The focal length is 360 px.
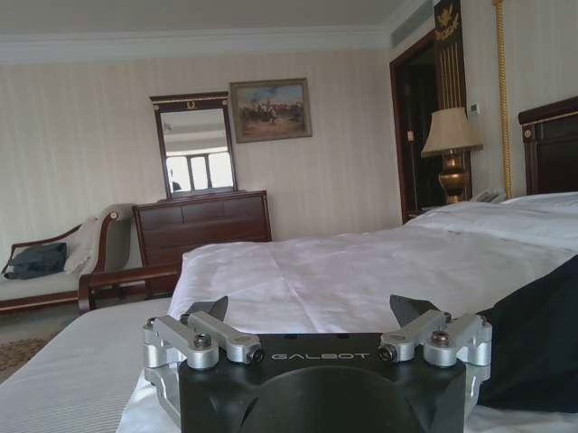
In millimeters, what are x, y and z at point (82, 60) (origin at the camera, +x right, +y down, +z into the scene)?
(-1952, -1504, 3305)

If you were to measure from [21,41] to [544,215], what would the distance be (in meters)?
4.14

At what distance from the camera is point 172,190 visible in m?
3.50

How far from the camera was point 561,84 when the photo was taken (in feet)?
6.64

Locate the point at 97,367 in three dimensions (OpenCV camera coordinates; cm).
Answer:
(-53.8, 40.7, 98.0)

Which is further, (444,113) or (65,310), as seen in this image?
(65,310)

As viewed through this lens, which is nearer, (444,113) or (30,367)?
(30,367)

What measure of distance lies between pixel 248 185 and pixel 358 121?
1.38m

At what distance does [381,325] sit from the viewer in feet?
2.13

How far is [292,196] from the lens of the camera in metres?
3.80

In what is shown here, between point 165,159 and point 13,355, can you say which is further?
point 165,159

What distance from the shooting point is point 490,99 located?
8.338ft

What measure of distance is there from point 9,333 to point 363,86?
153.93 inches

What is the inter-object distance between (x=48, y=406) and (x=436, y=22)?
3.48m

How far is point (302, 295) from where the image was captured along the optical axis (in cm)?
83.6

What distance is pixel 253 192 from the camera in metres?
3.23

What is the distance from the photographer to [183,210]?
3116mm

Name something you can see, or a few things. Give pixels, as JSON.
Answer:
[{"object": "garment", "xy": [538, 343]}]
